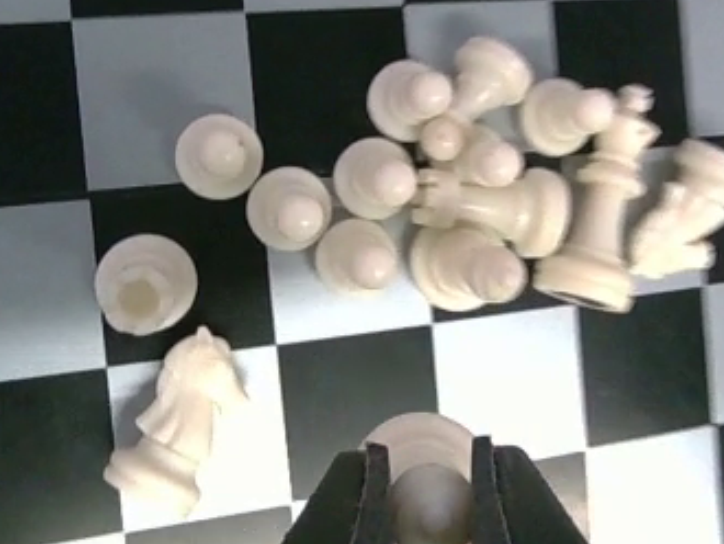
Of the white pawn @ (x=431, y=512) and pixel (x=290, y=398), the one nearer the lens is the white pawn @ (x=431, y=512).
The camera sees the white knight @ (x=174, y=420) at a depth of 16.0 cm.
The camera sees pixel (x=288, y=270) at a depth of 17.1 cm.
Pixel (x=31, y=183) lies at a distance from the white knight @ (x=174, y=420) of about 5.0 cm.
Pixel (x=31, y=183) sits 16.1 cm from the camera.
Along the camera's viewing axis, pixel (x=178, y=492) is 15.6 cm out.
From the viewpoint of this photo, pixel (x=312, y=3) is 16.6 cm away.
